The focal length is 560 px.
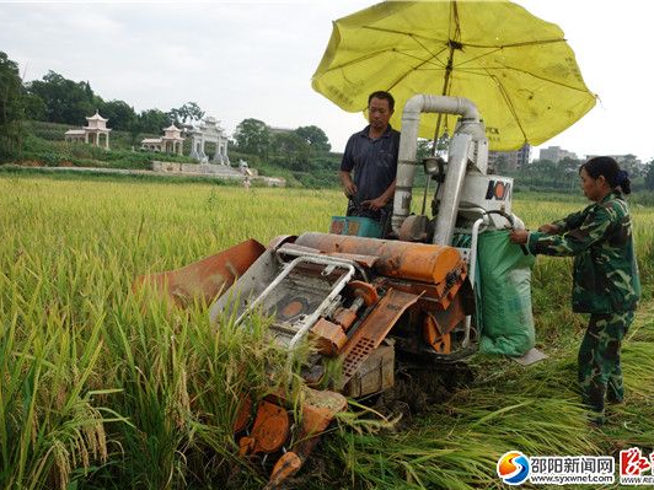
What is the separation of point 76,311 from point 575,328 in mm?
4500

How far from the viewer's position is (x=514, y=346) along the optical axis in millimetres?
3219

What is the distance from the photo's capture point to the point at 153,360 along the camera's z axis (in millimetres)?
2260

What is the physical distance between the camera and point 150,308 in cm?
238

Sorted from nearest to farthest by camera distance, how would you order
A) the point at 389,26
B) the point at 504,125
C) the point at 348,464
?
the point at 348,464, the point at 389,26, the point at 504,125

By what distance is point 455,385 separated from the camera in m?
3.49

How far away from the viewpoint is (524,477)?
102 inches

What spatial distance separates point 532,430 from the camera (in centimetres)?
290

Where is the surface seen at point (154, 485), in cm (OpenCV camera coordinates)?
(-63, 88, 205)

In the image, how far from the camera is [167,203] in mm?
9670

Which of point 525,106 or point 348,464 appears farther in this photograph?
point 525,106

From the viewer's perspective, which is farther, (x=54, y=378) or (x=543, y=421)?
(x=543, y=421)

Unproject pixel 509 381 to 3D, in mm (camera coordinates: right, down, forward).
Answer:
(1212, 906, 3716)

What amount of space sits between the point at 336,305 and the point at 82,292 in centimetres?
130

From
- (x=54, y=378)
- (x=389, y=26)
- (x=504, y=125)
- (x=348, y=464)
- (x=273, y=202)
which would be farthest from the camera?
(x=273, y=202)

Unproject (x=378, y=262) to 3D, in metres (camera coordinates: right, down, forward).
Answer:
(0.27, 0.09, 2.97)

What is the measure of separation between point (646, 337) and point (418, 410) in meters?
2.76

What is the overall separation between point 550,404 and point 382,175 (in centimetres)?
195

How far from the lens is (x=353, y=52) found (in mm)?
4230

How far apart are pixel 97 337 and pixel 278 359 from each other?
72 cm

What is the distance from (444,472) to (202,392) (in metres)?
1.08

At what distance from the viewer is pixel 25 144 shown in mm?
33886

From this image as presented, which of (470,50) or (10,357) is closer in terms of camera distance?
(10,357)
